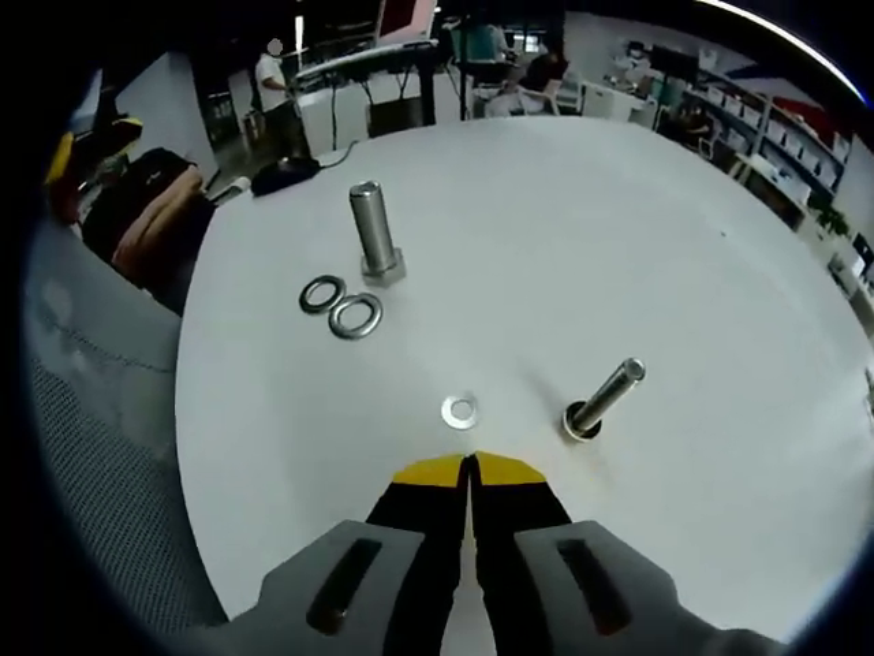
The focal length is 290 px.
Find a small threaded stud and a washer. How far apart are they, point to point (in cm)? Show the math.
Small threaded stud: at (602, 401), depth ≈ 9.6 cm
Washer: at (460, 412), depth ≈ 13.9 cm
Offset across the image ≈ 5.4 cm
Depth offset = 13.9 - 9.6 = 4.3 cm
Total distance = √(offset across the image² + depth offset²) = √(5.4² + 4.3²) = 6.9 cm
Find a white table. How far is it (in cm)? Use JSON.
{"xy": [574, 219], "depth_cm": 24.1}
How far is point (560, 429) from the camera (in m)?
0.131
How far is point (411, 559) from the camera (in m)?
0.051
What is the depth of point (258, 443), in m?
0.126
